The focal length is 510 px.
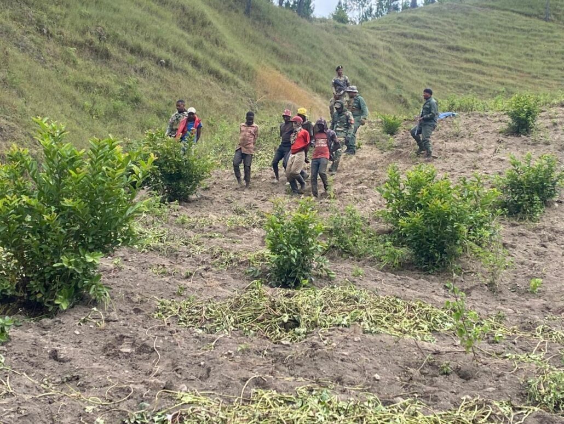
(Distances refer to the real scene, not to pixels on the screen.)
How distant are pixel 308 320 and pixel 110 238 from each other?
1.76 meters

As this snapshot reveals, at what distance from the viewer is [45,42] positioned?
50.1 ft

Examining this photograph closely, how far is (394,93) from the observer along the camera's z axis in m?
30.7

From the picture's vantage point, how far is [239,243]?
256 inches

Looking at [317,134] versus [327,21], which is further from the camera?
[327,21]

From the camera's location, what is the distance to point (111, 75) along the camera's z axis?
53.2 ft

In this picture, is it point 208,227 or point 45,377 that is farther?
point 208,227

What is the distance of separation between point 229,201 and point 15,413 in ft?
21.3

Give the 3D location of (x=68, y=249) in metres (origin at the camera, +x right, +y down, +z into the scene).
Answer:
(-1.67, 0.29, 3.98)

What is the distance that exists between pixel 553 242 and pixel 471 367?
13.7ft

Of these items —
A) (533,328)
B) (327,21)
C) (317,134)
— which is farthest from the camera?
(327,21)

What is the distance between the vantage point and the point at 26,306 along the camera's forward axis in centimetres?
414

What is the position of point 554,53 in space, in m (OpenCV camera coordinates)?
(20.50, -11.88, 38.31)

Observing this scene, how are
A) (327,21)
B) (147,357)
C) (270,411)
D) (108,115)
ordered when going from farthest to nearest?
(327,21) → (108,115) → (147,357) → (270,411)

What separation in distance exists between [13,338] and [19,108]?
9753mm

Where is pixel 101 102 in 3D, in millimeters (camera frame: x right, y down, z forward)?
(-5171, -3114, 14578)

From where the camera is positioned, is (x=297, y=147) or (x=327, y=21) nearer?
(x=297, y=147)

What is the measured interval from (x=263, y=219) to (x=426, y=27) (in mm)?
43753

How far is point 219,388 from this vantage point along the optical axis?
3266mm

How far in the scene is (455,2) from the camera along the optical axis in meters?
56.8

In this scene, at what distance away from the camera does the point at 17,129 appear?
11.1 meters

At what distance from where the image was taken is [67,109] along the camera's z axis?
526 inches

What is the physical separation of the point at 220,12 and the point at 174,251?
78.9ft
